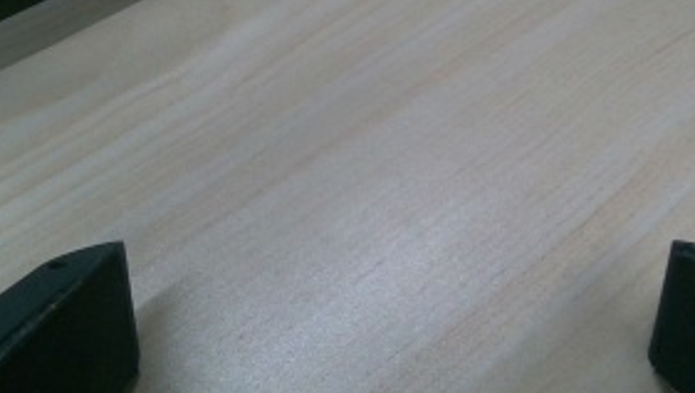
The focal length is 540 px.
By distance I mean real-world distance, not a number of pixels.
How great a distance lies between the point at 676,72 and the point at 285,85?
0.370 feet

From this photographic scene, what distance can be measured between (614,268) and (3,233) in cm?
15.0

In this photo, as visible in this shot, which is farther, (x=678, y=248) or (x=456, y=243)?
(x=456, y=243)

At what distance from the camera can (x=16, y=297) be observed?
0.071m

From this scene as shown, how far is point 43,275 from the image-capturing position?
78 millimetres

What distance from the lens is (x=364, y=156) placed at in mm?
144

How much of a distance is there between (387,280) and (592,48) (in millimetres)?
97

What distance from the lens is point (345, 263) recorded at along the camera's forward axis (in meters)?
0.130

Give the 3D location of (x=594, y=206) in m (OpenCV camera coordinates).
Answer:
(0.062, 0.003, 0.136)

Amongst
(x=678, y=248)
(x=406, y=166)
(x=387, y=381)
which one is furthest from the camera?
(x=406, y=166)

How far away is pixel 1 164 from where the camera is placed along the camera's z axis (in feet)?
0.462

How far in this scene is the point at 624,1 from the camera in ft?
0.566

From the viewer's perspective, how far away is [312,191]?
5.45 inches

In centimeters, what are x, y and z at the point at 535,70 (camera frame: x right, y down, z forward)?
(5.4, -3.6, 15.8)

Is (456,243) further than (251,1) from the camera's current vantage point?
No

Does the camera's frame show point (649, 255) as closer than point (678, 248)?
No

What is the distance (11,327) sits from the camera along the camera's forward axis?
0.207 feet

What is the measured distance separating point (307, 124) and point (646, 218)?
0.296 ft

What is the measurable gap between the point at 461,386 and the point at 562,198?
0.181 ft

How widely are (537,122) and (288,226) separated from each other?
74mm

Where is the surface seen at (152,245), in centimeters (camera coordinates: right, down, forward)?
(-4.8, 1.2, 13.0)

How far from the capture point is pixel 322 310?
0.124 meters

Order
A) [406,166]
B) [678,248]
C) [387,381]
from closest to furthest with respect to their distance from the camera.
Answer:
[678,248]
[387,381]
[406,166]
